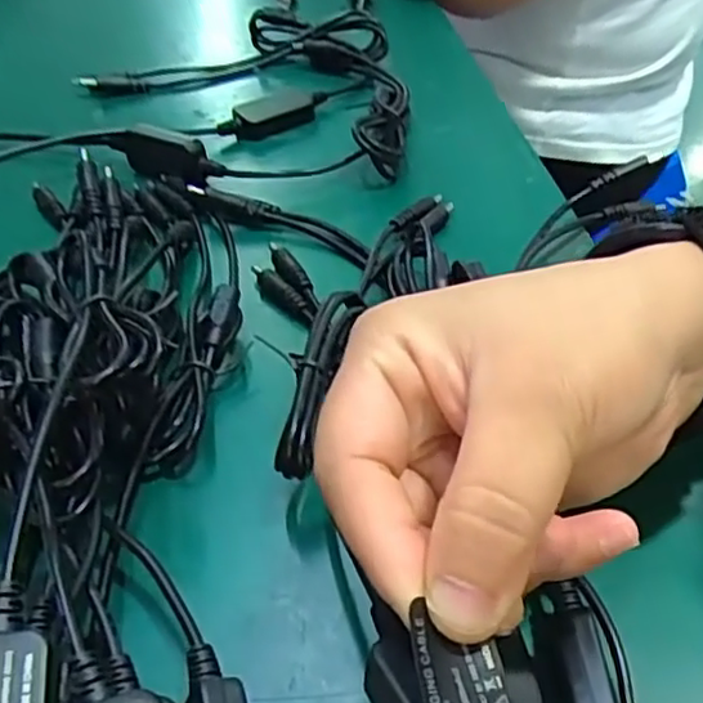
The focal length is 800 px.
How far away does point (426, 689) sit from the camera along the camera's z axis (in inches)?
5.72

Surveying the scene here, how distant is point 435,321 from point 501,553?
0.06m

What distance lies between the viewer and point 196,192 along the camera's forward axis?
0.38 metres

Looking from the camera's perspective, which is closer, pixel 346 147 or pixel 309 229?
pixel 309 229

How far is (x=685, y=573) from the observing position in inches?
8.91

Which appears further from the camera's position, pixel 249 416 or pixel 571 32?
pixel 571 32

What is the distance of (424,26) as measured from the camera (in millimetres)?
549

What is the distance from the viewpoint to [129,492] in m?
0.27

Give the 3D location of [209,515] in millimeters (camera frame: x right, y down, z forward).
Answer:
(-46, 53, 262)

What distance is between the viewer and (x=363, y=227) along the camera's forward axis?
1.364ft

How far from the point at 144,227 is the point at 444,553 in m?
0.27

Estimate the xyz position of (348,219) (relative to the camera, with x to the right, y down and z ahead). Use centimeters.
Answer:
(-0.1, -6.6, 41.3)

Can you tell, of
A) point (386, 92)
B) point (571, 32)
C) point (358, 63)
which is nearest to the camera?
point (386, 92)

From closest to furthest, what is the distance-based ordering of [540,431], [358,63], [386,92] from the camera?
[540,431]
[386,92]
[358,63]

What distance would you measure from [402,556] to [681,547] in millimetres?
120

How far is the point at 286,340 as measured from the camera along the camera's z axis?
1.083ft

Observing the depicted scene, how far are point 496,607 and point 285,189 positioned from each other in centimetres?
29.0

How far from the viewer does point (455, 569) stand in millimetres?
149

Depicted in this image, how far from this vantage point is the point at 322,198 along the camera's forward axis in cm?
40.7

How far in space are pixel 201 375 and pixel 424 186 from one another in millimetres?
217

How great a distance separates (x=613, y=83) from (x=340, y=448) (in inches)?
26.01

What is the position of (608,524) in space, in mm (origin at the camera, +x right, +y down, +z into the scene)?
(57, 39, 171)

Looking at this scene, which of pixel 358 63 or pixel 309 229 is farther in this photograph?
pixel 358 63
